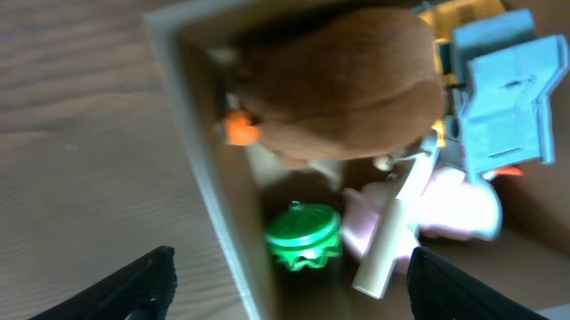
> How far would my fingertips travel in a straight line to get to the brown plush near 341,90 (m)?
0.080 m.
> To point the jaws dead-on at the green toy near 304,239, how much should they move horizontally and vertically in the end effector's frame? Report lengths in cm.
Right by 1.2 cm, then down by 6.1 cm.
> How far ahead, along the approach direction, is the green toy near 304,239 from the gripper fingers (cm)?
8.0 cm.
